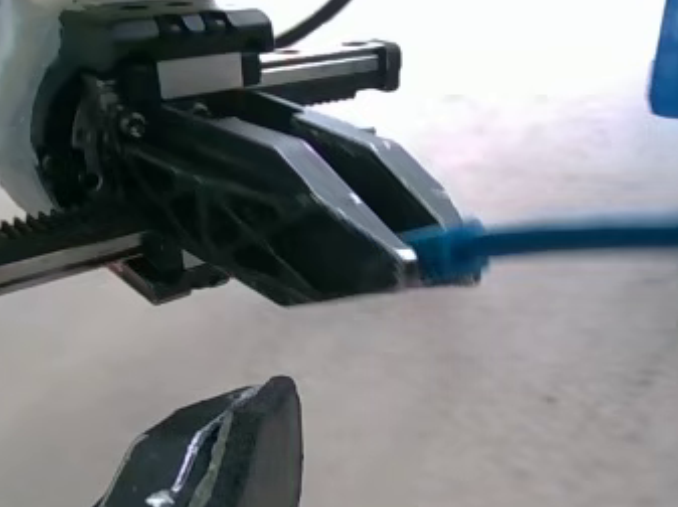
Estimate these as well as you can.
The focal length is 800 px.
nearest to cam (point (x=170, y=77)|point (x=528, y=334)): point (x=170, y=77)
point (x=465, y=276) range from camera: 12.4 cm
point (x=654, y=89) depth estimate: 24.7 cm
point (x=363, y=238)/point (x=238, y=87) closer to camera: point (x=363, y=238)
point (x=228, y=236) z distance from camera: 14.7 cm
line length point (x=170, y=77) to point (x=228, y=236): 4.3 cm
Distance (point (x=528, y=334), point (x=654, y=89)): 9.1 cm
